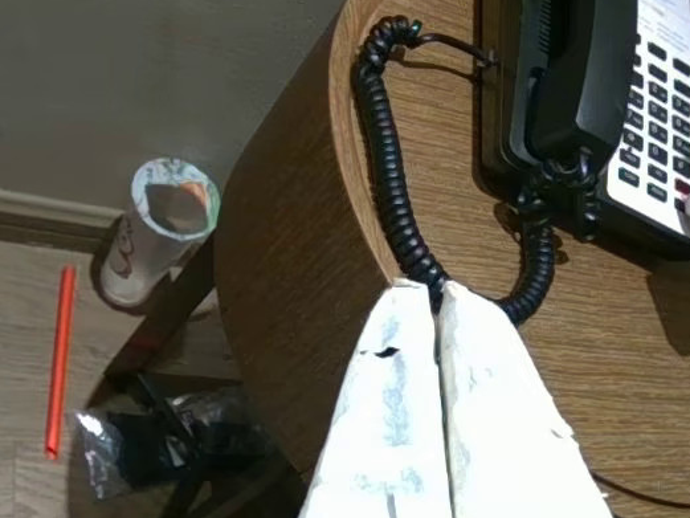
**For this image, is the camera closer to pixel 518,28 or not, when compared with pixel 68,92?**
yes

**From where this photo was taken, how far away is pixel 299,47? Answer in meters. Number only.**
0.800

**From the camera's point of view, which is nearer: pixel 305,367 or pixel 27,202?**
pixel 305,367

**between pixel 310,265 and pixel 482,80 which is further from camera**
pixel 482,80

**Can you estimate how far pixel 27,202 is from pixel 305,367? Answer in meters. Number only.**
0.599

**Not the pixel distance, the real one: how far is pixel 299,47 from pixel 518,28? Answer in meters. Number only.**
0.346

